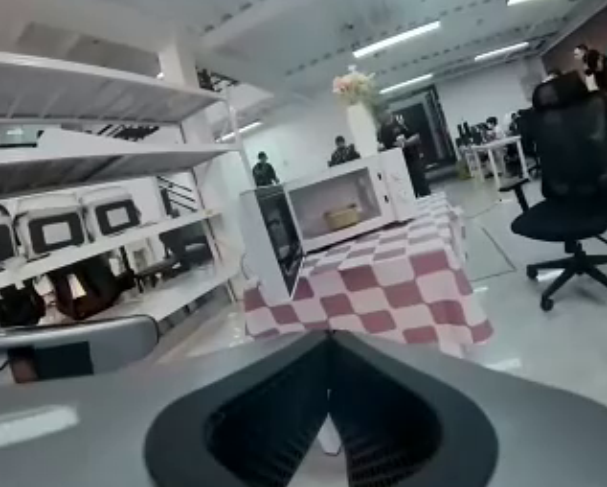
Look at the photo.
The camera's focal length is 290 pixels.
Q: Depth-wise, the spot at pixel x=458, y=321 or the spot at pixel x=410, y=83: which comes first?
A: spot at pixel x=458, y=321
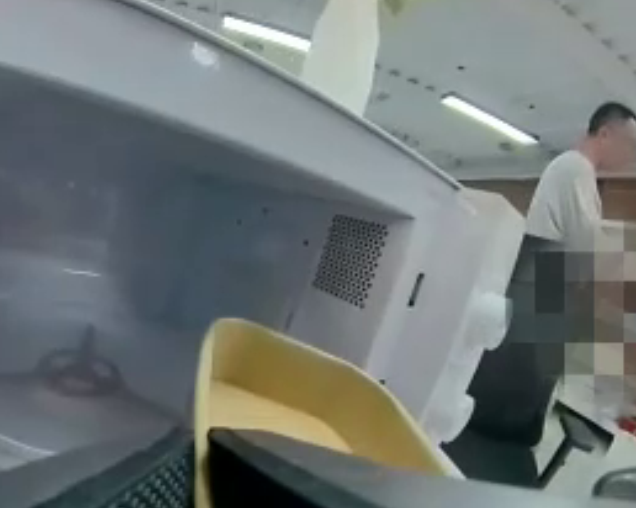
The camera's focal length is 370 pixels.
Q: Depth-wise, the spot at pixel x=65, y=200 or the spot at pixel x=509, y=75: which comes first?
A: spot at pixel x=65, y=200
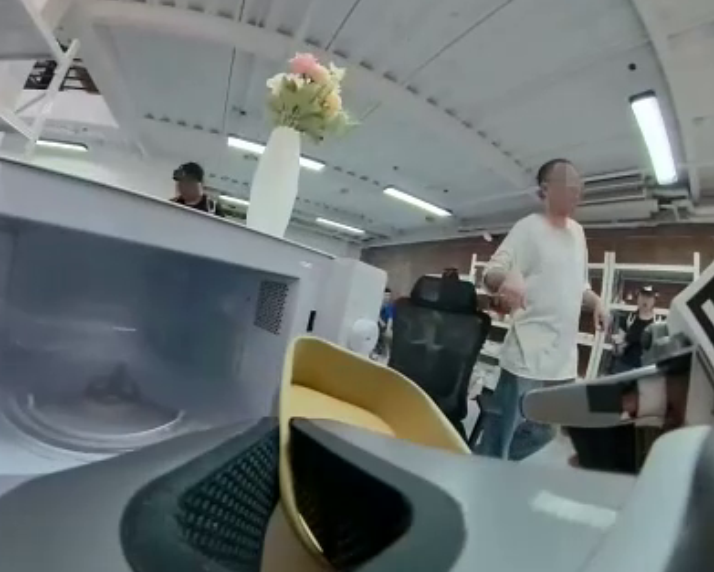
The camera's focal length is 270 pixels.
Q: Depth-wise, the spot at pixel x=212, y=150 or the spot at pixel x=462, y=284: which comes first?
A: spot at pixel x=462, y=284
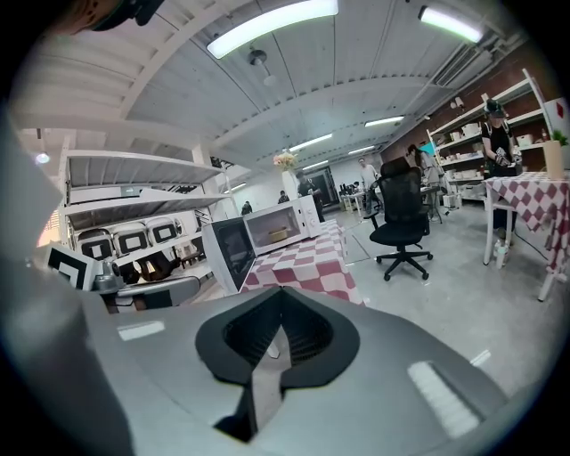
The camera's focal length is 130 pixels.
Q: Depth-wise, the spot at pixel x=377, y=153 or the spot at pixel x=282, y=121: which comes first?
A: spot at pixel x=282, y=121
